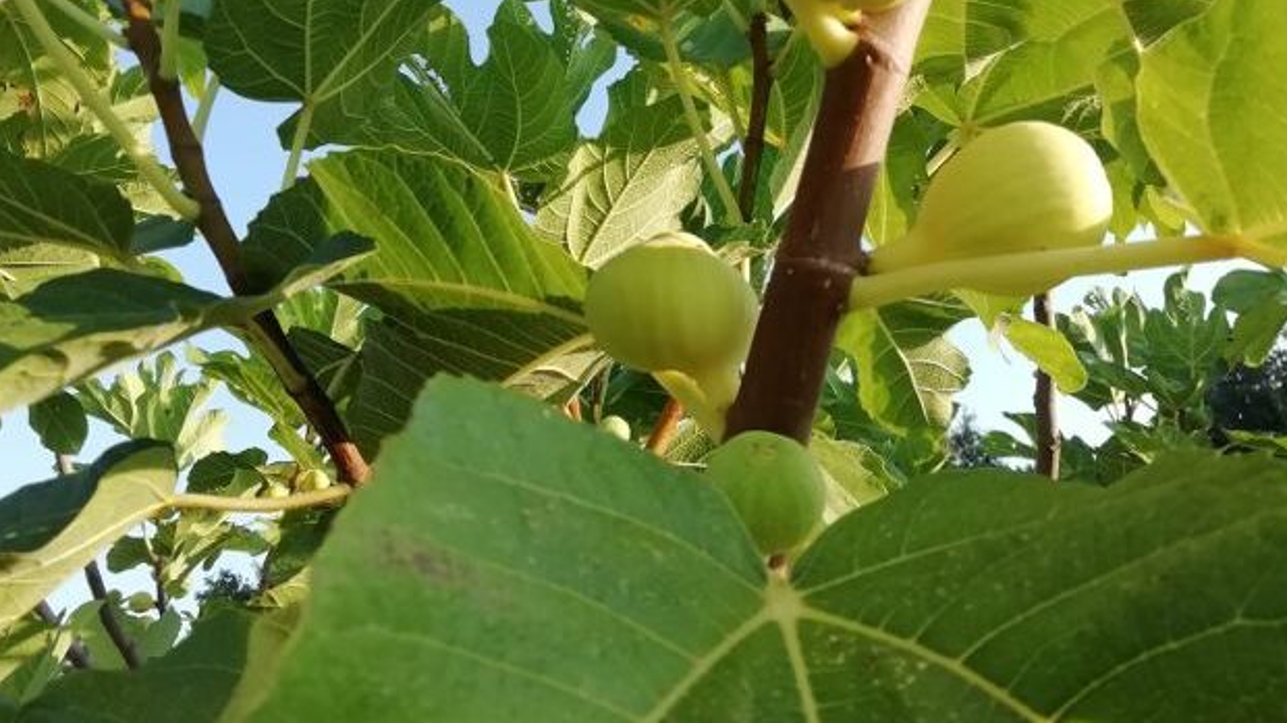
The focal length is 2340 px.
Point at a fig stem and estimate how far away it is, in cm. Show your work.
Location: (1032, 269)
Edge pixels: (850, 293), (1236, 244)
Size in the image = √((1236 - 850)² + (293 - 244)²) = 389 px
True size ≈ 8.8 cm
Depth = focal length × true size / size in the image = 2340 × 8.8 / 389 = 52.9 cm
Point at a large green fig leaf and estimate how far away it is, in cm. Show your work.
Location: (420, 237)
Edge pixels: (275, 200), (582, 279)
Size in the image = √((582 - 275)² + (279 - 200)²) = 317 px
True size ≈ 9.1 cm
Depth = focal length × true size / size in the image = 2340 × 9.1 / 317 = 67.2 cm
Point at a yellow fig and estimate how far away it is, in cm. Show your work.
Location: (1007, 202)
Edge pixels: (870, 256), (1103, 169)
Size in the image = √((1103 - 870)² + (256 - 169)²) = 249 px
True size ≈ 5.8 cm
Depth = focal length × true size / size in the image = 2340 × 5.8 / 249 = 54.5 cm
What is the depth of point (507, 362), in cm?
70.8
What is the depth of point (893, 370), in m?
0.89
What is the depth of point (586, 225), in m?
0.84
